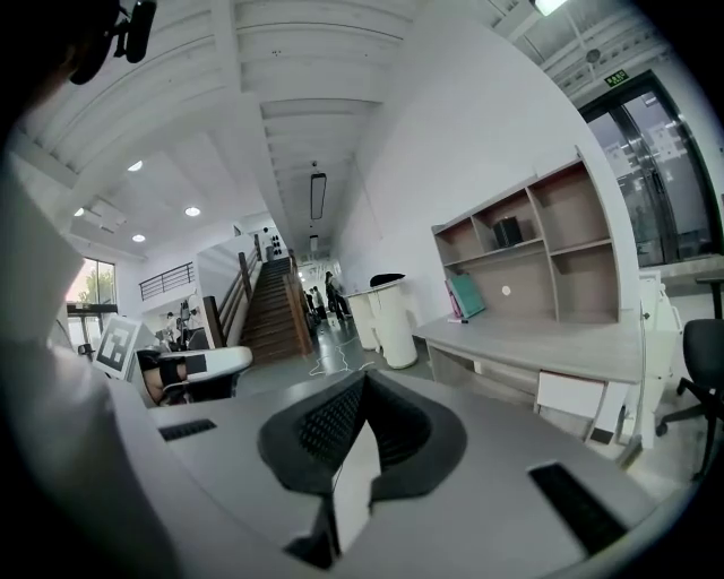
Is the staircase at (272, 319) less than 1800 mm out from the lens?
no
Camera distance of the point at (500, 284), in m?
0.811 m or so.
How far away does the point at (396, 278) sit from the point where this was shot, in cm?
Estimated at 140.1 cm.
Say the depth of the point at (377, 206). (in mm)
Depth: 1904 mm.
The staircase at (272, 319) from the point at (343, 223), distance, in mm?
I get 2427 mm.
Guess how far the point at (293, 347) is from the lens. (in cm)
I'd say 261.2 cm.
